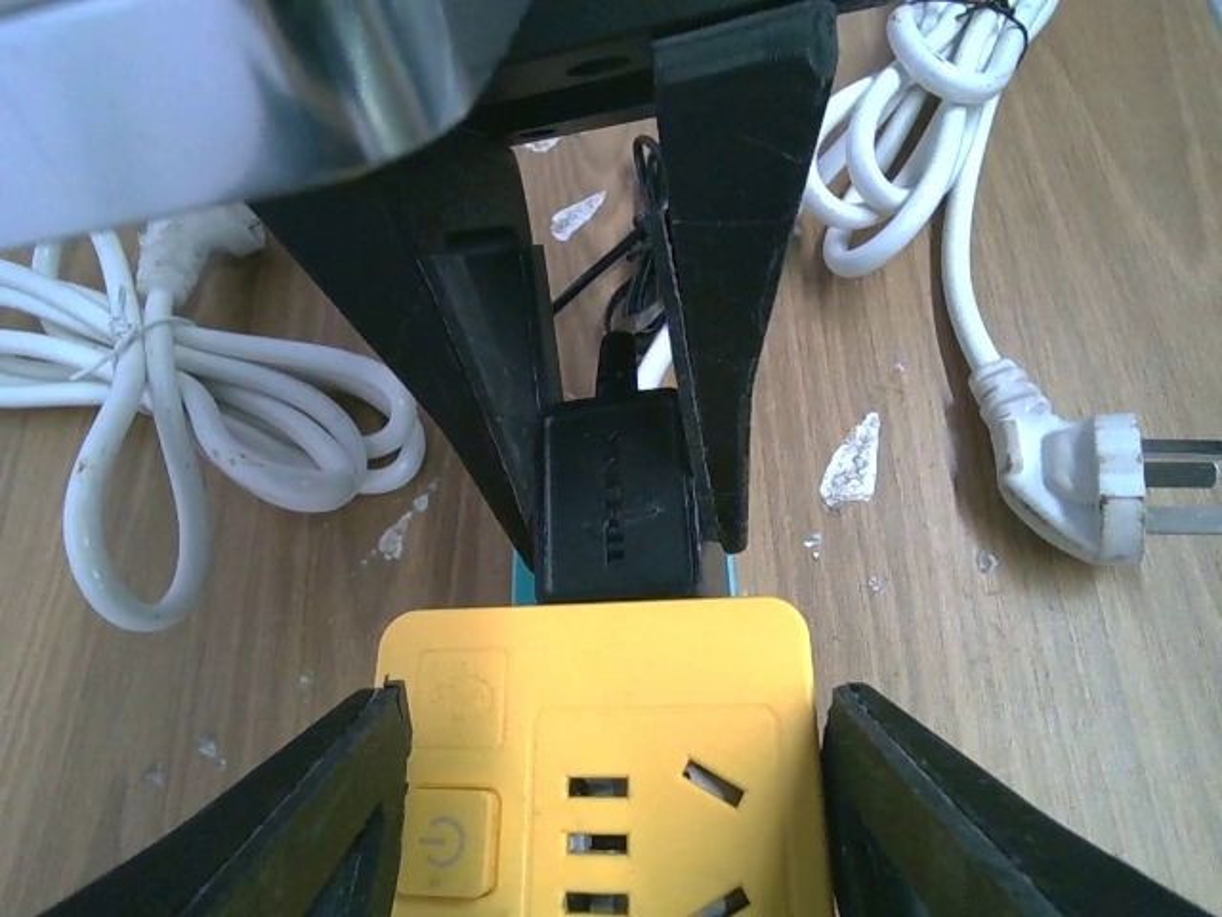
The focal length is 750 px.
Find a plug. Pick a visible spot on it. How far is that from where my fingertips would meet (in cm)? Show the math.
Where the fingertips would meet: pixel (614, 735), depth ≈ 9.5 cm
Plug: pixel (1075, 478), depth ≈ 16.5 cm
Ahead = object depth - fingertip depth = 16.5 - 9.5 = 7.0 cm
Right of the fingertips ≈ 10.3 cm
Down from the fingertips ≈ -3.2 cm
Total distance = √(ahead² + right² + down²) = √(7.0² + 10.3² + (-3.2)²) = 12.9 cm
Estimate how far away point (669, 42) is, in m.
0.08
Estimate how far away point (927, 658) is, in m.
0.18
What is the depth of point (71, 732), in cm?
19.6
